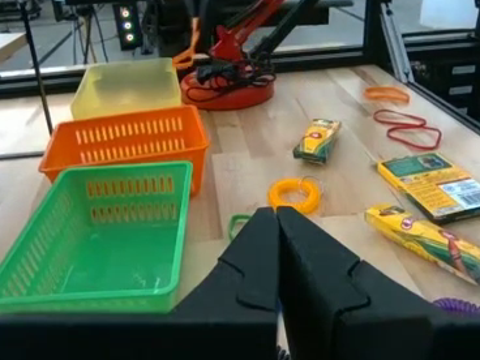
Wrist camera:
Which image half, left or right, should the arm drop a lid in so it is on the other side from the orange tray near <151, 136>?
right
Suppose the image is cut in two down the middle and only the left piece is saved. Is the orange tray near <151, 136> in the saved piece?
yes
